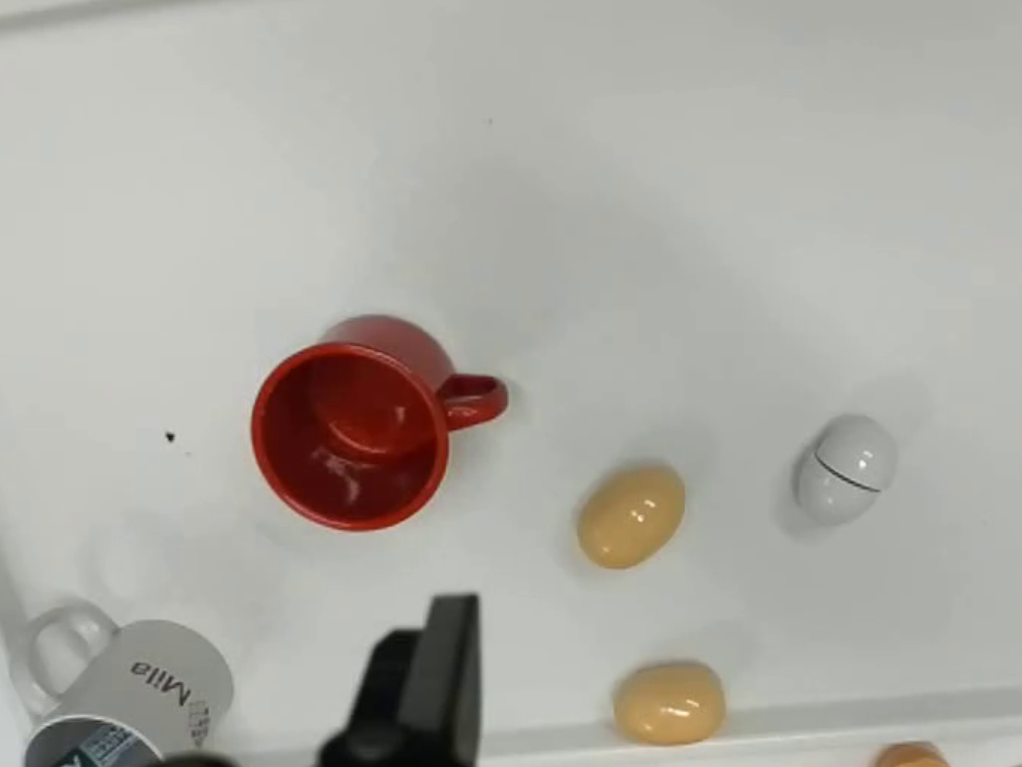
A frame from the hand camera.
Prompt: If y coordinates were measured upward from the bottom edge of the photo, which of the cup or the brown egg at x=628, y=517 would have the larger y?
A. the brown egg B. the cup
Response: A

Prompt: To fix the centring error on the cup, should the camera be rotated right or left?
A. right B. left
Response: B

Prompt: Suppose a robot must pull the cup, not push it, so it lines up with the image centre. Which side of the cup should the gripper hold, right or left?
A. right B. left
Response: A

